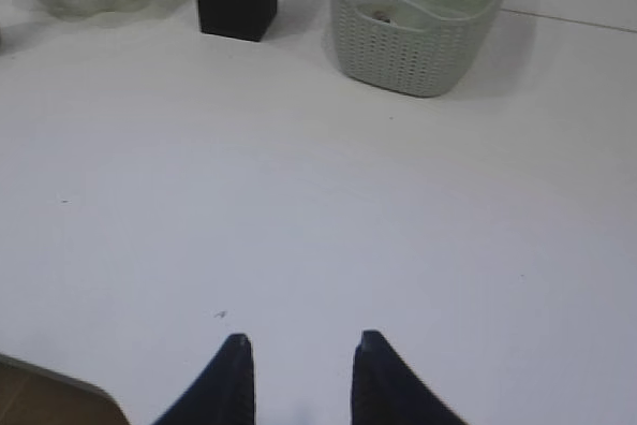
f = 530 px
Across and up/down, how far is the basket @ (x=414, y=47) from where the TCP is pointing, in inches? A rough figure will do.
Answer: 4in to the right / 1in up
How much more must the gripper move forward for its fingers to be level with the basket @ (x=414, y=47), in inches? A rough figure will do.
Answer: Approx. 16in
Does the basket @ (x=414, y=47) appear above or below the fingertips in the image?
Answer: Above
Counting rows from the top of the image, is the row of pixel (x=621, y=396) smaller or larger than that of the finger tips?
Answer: Larger
